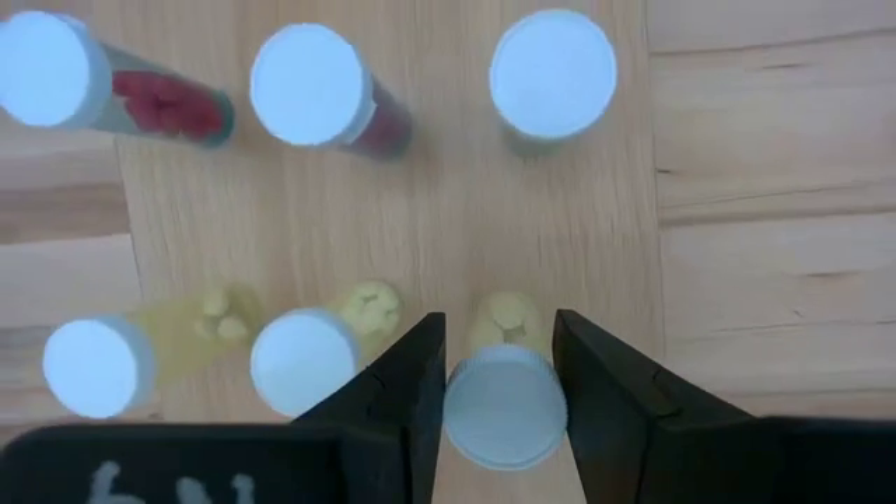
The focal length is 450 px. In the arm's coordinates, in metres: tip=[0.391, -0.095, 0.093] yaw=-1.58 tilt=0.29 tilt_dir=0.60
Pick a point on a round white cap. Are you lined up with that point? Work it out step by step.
Round white cap: pixel (506, 403)
Going straight down, the gripper lands at: (496, 332)
Error right in the picture ≈ 0.004 m
Error up in the picture ≈ -0.008 m
Picture right, in the arm's axes = (cos(yaw), sin(yaw)) = (cos(-1.58), sin(-1.58)) = (-0.009, -1.000)
Picture up, in the arm's axes = (-sin(yaw), cos(yaw)) = (1.000, -0.009)
Move = error right × picture right + error up × picture up = 0.004 × (-0.009, -1.000) + (-0.008) × (1.000, -0.009) = (-0.008, -0.004) m
Goal = tip + move = (0.391, -0.095) + (-0.008, -0.004) = (0.383, -0.099) m
Distance to move = √((-0.008)² + (-0.004)²) = 0.009 m
Lined up (within 0.02 m)? 0.009 < 0.02, so yes
